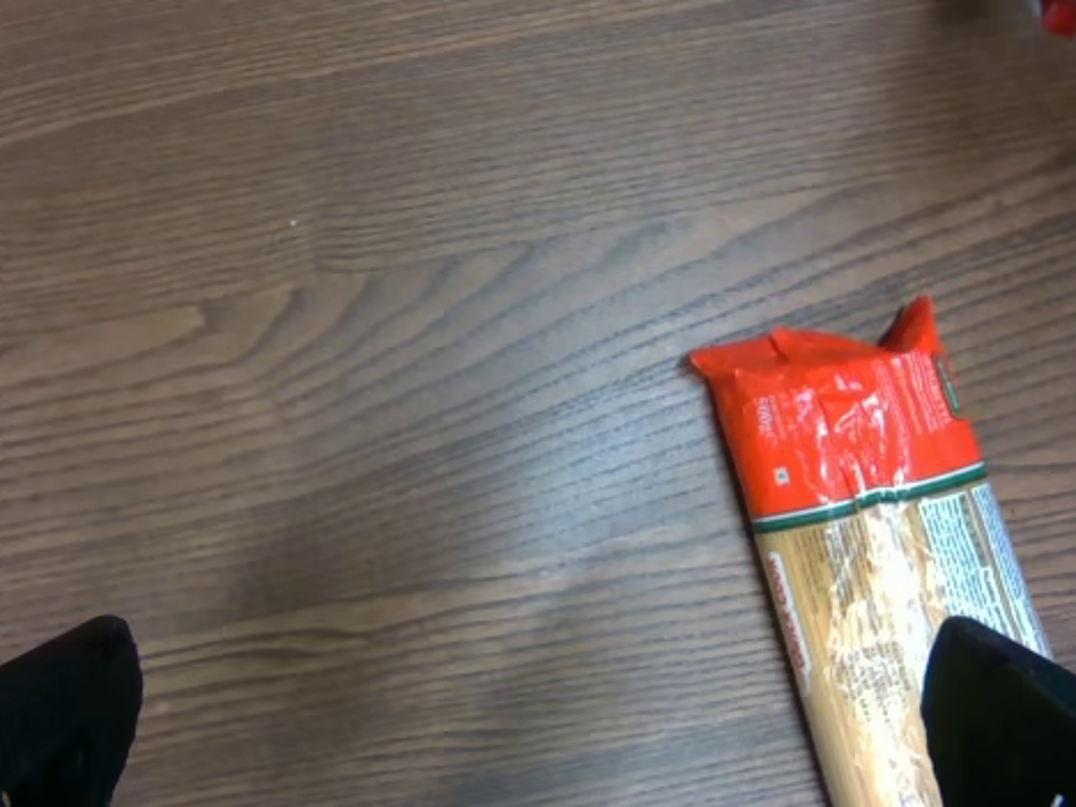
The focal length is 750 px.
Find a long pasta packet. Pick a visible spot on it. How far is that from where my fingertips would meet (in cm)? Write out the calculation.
Where the fingertips would meet: at (511, 659), depth ≈ 9.5 cm
Long pasta packet: at (856, 460), depth ≈ 25.2 cm
Forward = object depth − fingertip depth = 25.2 − 9.5 = 15.7 cm
Right of the fingertips ≈ 11.5 cm
Down from the fingertips ≈ -1.1 cm
Total distance = √(forward² + right² + down²) = √(15.7² + 11.5² + (-1.1)²) = 19.5 cm
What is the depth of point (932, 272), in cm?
29.9
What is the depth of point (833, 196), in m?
0.30
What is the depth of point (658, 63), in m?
0.31
